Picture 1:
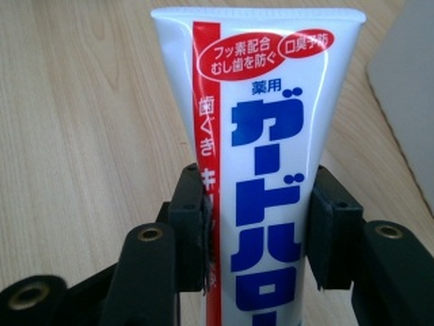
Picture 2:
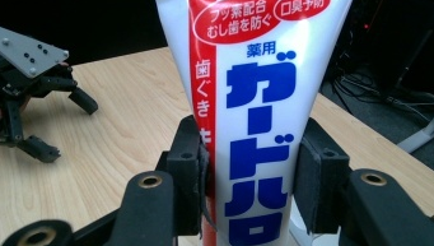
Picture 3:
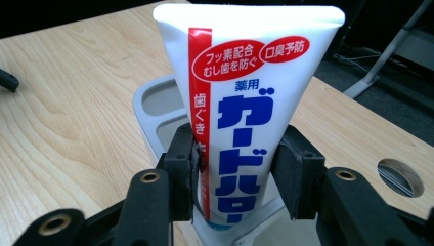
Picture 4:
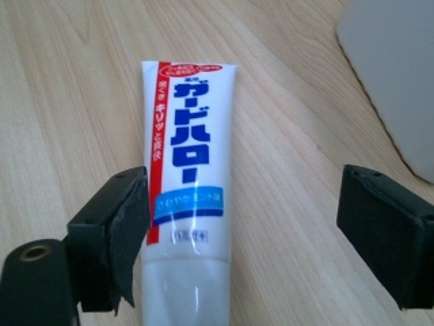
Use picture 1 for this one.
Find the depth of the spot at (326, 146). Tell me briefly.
Estimated at 194 mm.
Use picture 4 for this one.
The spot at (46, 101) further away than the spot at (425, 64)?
yes
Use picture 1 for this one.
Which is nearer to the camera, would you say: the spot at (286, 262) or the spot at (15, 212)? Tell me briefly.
The spot at (286, 262) is in front.
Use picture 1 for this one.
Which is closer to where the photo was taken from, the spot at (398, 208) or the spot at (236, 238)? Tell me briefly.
Should be the spot at (236, 238).
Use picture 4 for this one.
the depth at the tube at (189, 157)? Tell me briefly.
Its depth is about 139 mm.
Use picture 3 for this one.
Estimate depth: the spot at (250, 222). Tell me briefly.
I'd estimate 88 mm.
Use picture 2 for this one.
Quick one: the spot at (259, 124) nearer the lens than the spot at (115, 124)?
yes
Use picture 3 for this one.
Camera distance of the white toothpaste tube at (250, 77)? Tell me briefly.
Roughly 65 mm from the viewpoint.
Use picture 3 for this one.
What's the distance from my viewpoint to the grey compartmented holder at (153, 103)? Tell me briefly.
Maybe 159 mm.
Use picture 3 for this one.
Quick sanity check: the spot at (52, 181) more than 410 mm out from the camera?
no
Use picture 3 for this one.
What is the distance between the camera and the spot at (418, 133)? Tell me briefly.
I'd estimate 1256 mm.
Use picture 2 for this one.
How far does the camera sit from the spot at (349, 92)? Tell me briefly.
Depth: 1819 mm.
